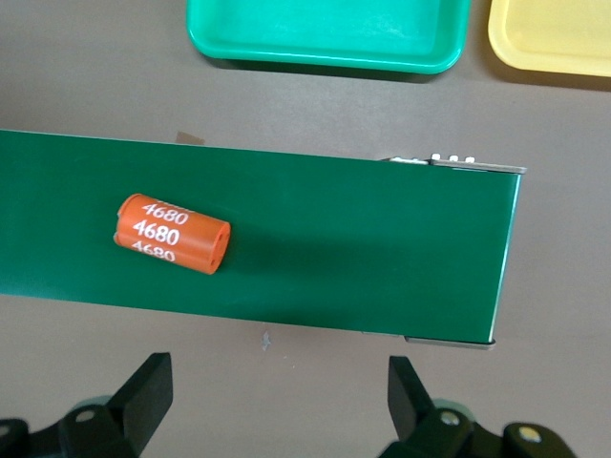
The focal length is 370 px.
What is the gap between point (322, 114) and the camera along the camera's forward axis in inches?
14.41

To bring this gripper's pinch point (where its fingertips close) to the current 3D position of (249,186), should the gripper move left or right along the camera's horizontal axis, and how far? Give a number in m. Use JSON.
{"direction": "left", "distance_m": 0.038}

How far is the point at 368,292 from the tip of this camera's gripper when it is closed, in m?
0.168

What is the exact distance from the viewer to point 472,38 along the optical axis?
34.7 centimetres

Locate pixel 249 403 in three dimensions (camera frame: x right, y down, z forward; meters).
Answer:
(-0.067, 0.198, 0.421)

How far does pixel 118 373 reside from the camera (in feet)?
1.387

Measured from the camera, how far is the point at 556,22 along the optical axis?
341 millimetres

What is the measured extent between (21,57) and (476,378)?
584mm

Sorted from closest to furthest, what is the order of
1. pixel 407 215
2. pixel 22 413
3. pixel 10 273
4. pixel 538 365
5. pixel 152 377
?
pixel 152 377, pixel 407 215, pixel 10 273, pixel 538 365, pixel 22 413

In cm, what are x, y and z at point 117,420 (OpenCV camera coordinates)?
(-5.8, 5.8, 11.1)

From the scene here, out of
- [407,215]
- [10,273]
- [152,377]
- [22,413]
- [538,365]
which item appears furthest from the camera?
[22,413]

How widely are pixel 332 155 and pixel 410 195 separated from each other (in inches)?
3.99

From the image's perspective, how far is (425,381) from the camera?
1.332ft

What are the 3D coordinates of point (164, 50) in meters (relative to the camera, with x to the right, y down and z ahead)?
(-0.142, -0.179, 0.363)

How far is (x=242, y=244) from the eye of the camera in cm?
31.8

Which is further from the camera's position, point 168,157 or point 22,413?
point 22,413

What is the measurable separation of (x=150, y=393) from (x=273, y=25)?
341 mm

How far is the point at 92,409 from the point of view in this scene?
0.357ft

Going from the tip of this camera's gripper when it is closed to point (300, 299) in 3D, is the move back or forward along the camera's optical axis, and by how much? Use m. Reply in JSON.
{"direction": "forward", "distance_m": 0.159}

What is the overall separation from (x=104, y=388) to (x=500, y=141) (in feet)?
1.675

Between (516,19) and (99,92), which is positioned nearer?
(516,19)

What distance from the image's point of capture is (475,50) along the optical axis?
0.348 metres

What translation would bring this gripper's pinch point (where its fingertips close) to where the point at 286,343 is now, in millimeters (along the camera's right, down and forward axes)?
(-12, 65, 243)

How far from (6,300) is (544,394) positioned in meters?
0.610

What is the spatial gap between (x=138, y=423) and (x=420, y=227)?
250 millimetres

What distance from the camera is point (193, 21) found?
334 millimetres

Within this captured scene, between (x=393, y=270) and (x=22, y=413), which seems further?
(x=22, y=413)
